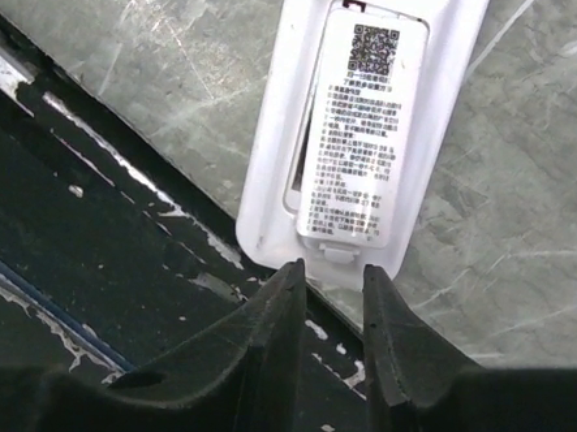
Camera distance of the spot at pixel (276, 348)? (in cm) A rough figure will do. 10 cm.
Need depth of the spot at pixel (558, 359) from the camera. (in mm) The depth is 179 mm.
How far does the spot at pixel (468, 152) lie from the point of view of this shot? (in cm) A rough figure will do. 16 cm.
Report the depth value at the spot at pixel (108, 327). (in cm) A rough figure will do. It's about 20 cm away.
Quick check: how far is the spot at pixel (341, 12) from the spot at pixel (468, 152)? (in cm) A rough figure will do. 6 cm or so.
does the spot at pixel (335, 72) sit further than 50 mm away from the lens Yes.
